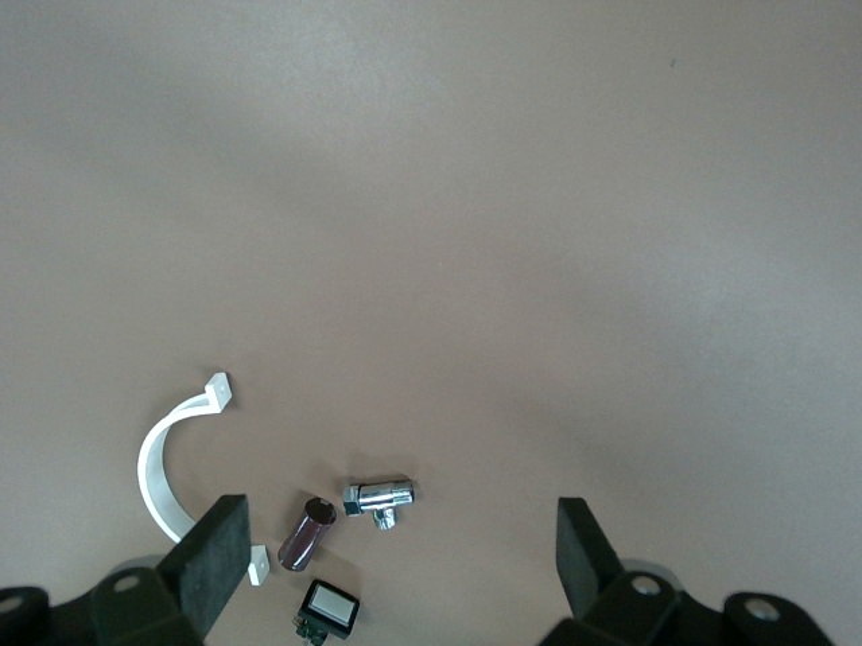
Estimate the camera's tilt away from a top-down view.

roughly 18°

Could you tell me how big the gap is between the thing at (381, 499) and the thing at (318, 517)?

roughly 1.7 centimetres

